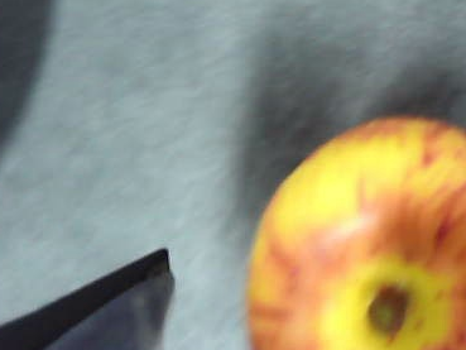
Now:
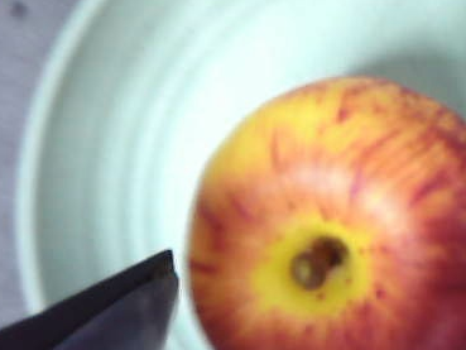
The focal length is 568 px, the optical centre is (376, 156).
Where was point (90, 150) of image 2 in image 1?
out of view
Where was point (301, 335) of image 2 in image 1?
moved
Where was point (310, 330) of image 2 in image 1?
moved
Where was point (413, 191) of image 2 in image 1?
moved
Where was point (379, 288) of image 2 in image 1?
moved
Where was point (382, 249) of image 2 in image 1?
moved
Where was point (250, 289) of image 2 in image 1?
moved
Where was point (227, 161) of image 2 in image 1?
moved
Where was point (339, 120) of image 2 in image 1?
moved
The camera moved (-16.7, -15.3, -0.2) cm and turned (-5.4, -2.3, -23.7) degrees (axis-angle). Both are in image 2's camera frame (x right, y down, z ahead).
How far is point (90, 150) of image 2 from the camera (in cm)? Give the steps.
In image 1: out of view, so can't triangulate
Depth by eye ≈ 15.9 cm
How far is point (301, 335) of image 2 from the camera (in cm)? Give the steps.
In image 1: it moved, so can't triangulate
Depth by eye ≈ 10.8 cm
